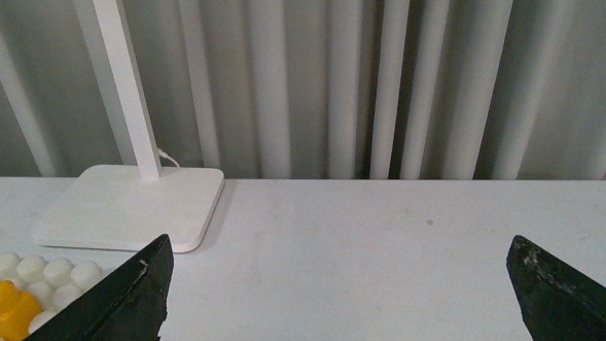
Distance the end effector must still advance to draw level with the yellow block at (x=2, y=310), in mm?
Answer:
154
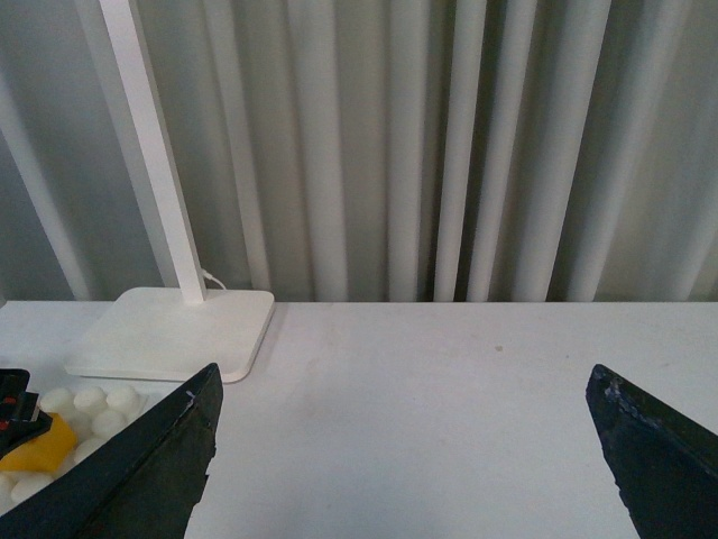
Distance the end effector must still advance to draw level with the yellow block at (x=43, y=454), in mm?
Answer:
151
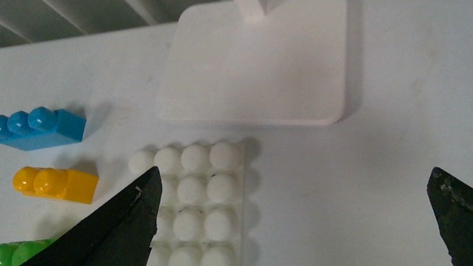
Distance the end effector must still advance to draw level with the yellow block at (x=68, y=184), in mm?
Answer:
188
